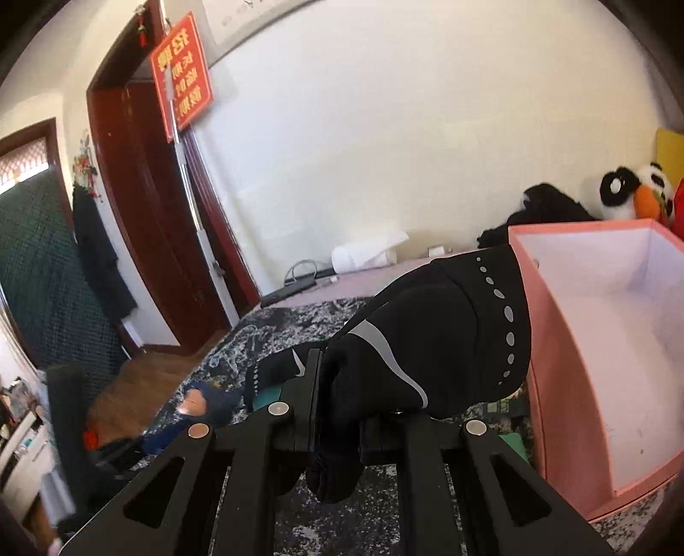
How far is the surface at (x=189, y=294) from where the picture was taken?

1.491 m

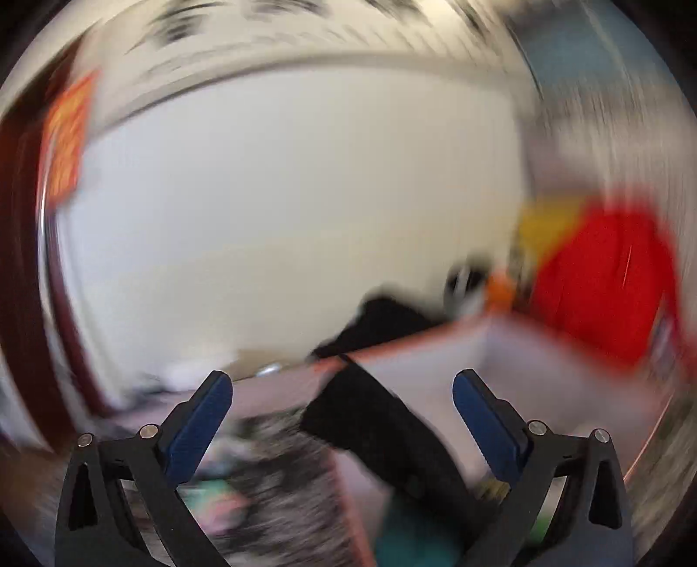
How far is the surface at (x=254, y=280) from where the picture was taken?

0.622 m

